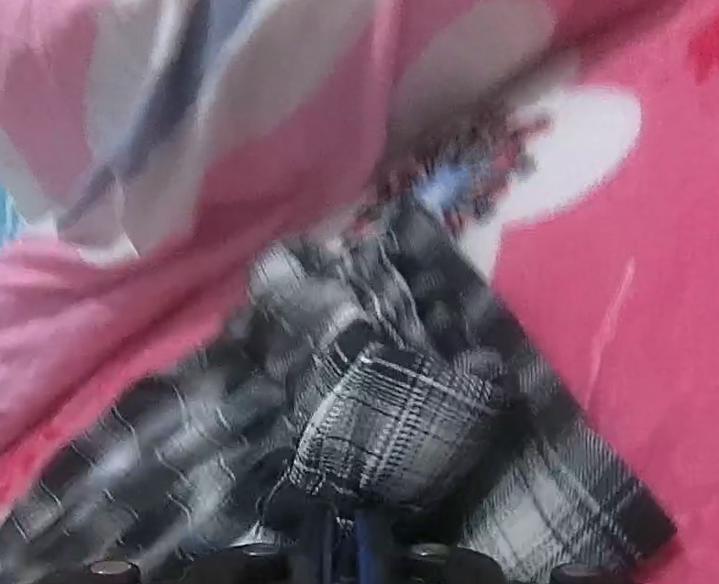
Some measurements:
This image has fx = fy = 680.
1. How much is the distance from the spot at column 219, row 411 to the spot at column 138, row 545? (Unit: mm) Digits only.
63
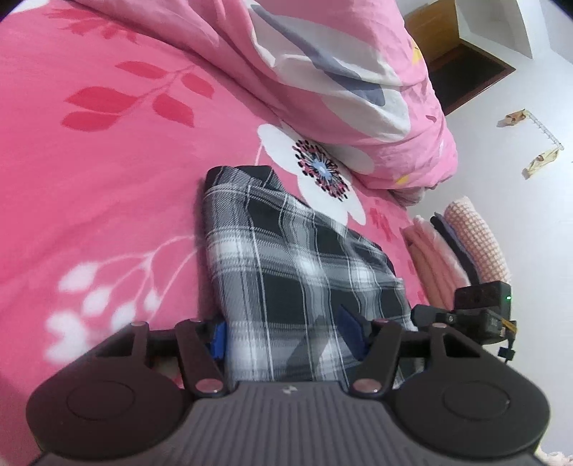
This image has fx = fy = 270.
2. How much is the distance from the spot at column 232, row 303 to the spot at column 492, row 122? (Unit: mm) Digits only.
2202
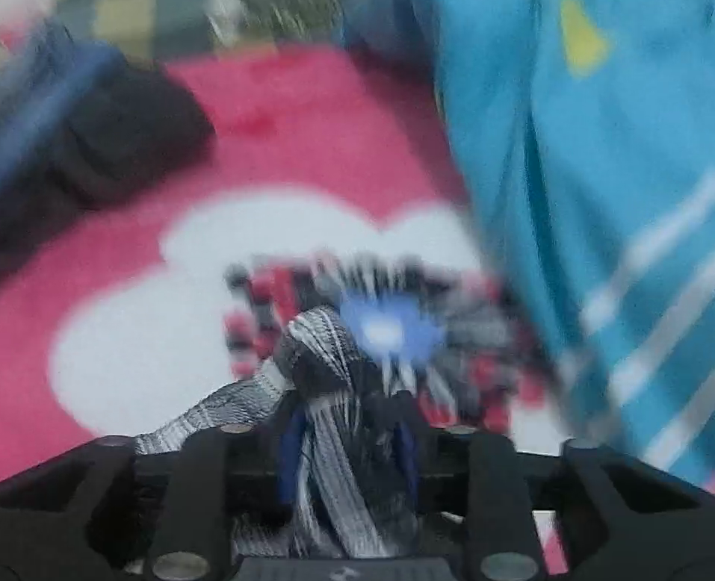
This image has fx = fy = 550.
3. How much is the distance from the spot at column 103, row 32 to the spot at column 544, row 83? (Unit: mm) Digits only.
395
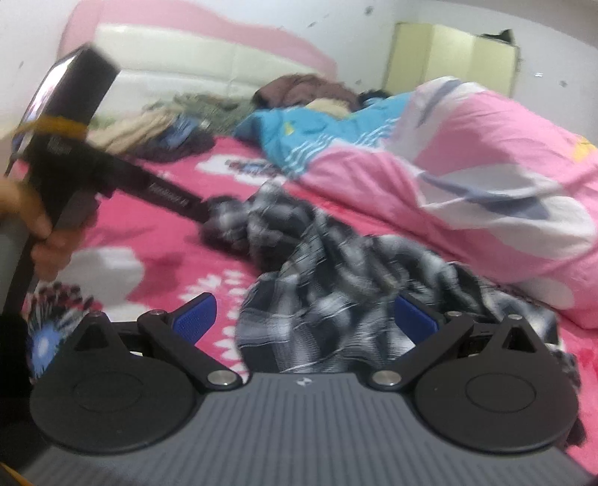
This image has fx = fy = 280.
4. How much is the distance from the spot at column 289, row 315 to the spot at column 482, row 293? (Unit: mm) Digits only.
181
